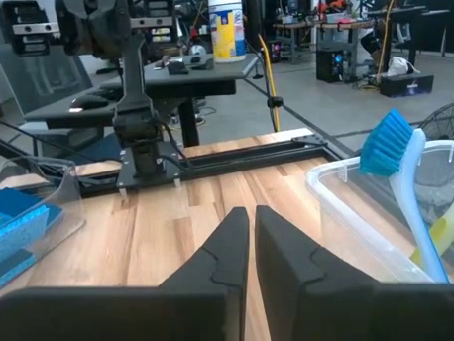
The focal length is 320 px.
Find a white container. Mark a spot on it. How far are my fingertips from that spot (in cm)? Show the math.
Where the fingertips would meet: at (252, 219), depth ≈ 10.9 cm
White container: at (225, 2), depth ≈ 99.7 cm
Ahead = object depth − fingertip depth = 99.7 − 10.9 = 88.8 cm
Right of the fingertips ≈ 0.4 cm
Down from the fingertips ≈ -52.4 cm
Total distance = √(ahead² + right² + down²) = √(88.8² + 0.4² + (-52.4)²) = 103.1 cm
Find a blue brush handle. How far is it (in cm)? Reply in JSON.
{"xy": [400, 180], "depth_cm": 28.8}
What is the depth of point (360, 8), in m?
4.676
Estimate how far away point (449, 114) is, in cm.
168.7
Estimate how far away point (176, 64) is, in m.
0.996
